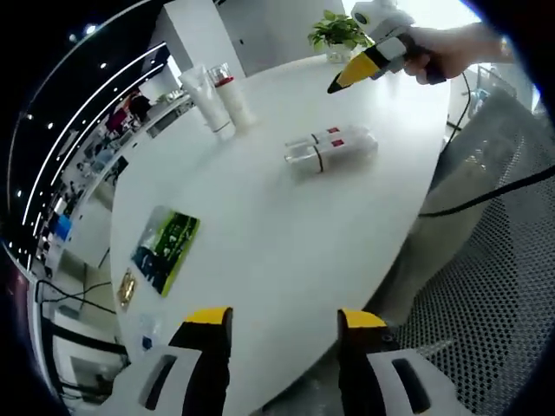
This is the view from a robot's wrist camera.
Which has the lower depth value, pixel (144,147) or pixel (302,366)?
pixel (302,366)
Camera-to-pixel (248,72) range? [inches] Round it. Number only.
95
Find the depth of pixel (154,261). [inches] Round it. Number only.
9
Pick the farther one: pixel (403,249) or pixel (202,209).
pixel (202,209)
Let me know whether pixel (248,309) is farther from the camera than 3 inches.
yes
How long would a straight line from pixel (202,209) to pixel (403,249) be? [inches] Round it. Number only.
10
